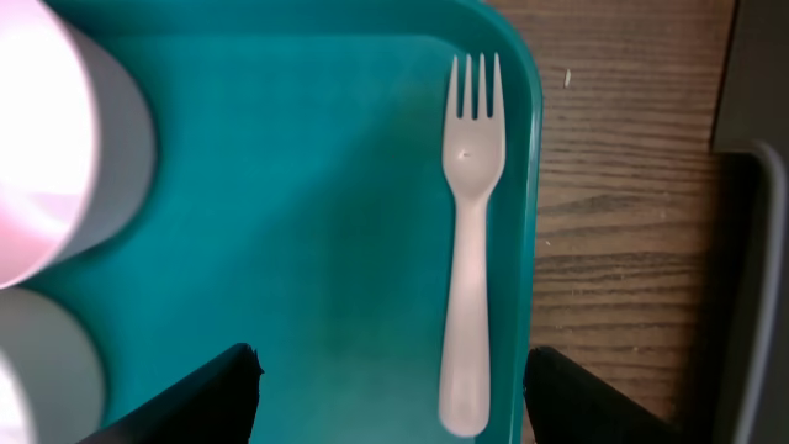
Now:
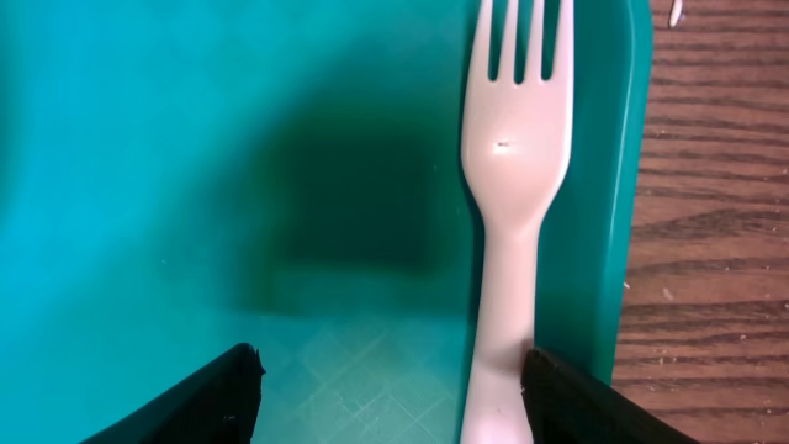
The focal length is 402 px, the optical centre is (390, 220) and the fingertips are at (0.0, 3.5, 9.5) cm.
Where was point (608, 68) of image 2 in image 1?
[521, 111]
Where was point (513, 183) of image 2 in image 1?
[471, 174]
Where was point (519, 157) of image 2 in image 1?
[475, 160]
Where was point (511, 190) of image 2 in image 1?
[470, 179]
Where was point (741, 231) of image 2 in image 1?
[616, 208]
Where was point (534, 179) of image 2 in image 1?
[484, 172]
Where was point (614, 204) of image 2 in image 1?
[527, 188]
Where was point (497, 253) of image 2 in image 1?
[462, 217]
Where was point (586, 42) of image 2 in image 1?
[510, 97]
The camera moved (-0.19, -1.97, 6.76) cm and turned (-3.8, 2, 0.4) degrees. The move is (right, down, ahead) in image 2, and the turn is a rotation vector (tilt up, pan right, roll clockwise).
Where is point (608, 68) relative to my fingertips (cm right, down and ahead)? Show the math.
Match in image 1: (521, 111)
Lens distortion: small
Without the rotation = (521, 111) rotated by (3.8, -2, -0.4) degrees = (507, 82)
Shift in x = 507 - 608 = -101 px
Pixels from centre = 507 - 390 = 117 px
Depth = (focal length * move right - pixels from centre * move ahead) / shift = (402 * (-0.19) - 117 * 6.76) / (-101) = (-76.38 - 790.92) / (-101) = -867.3 / (-101) = 8.6 cm
Right of the camera = (x - centre x) * depth / focal length = (608 - 390) * 8.6 / 402 = 4.7 cm
Down from the camera = (y - centre y) * depth / focal length = (68 - 220) * 8.6 / 402 = -3.3 cm
From the fingertips = (right, down, depth) - fingertips = (4.7, -3.3, 8.6) - (0.0, 3.5, 9.5) = (4.7, -6.8, -0.9) cm
Would closing now pinch that exact spot? no
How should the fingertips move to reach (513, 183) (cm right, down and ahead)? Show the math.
Match in image 1: (471, 174)
Lens distortion: small
Without the rotation = (471, 174) rotated by (3.8, -2, -0.4) degrees = (457, 147)
Shift in x = 457 - 513 = -56 px
Pixels from centre = 457 - 390 = 67 px
Depth = (focal length * move right - pixels from centre * move ahead) / shift = (402 * (-0.19) - 67 * 6.76) / (-56) = (-76.38 - 452.92) / (-56) = -529.3 / (-56) = 9.5 cm
Right of the camera = (x - centre x) * depth / focal length = (513 - 390) * 9.5 / 402 = 2.9 cm
Down from the camera = (y - centre y) * depth / focal length = (183 - 220) * 9.5 / 402 = -0.9 cm
From the fingertips = (right, down, depth) - fingertips = (2.9, -0.9, 9.5) - (0.0, 3.5, 9.5) = (2.9, -4.4, 0.0) cm
Would closing now pinch that exact spot? no
